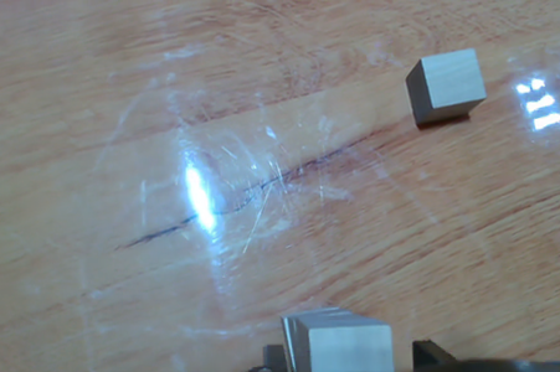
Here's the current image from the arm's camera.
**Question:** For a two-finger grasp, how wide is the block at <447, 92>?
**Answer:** 41 millimeters

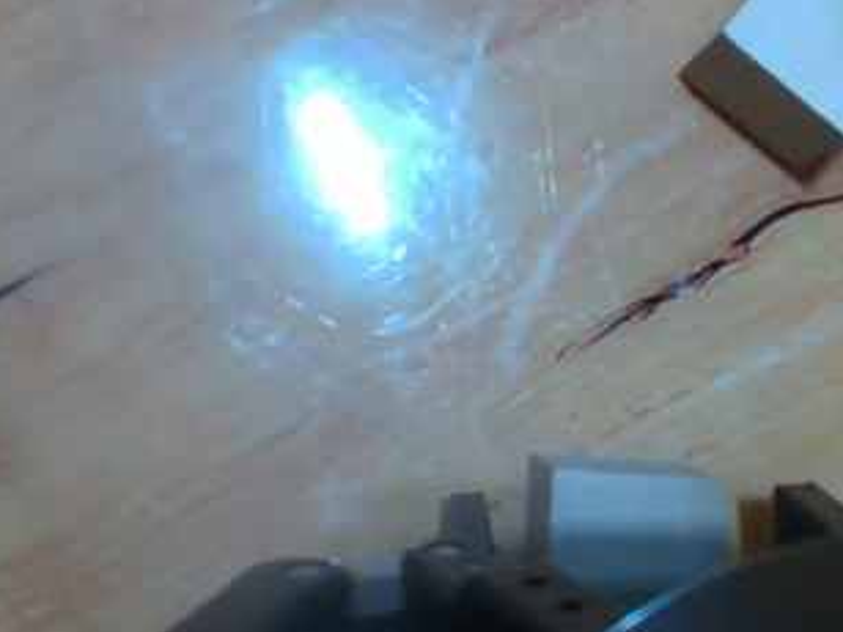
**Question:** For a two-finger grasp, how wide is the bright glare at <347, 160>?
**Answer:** 14 millimeters

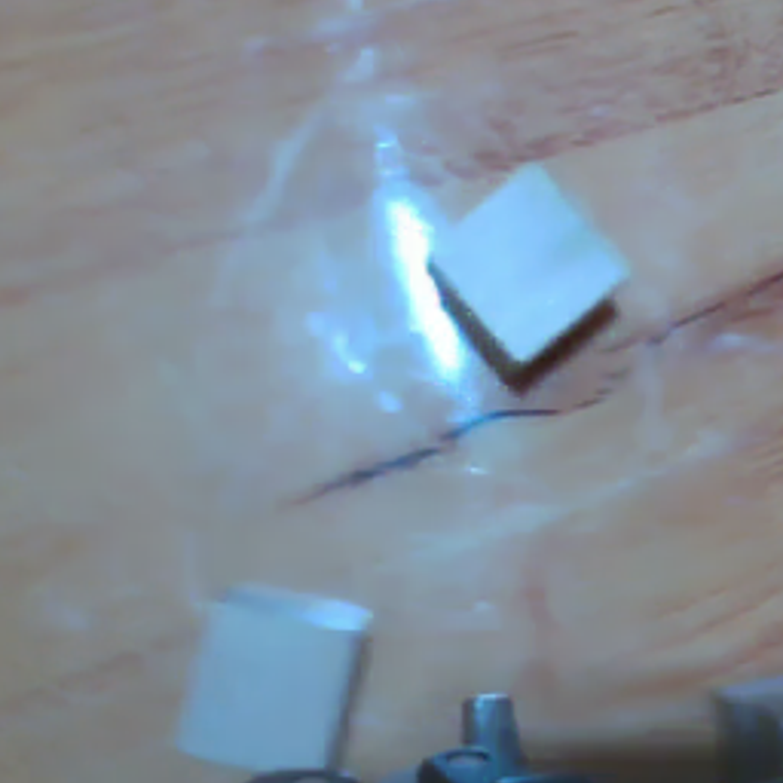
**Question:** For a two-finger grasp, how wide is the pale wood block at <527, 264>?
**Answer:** 30 millimeters

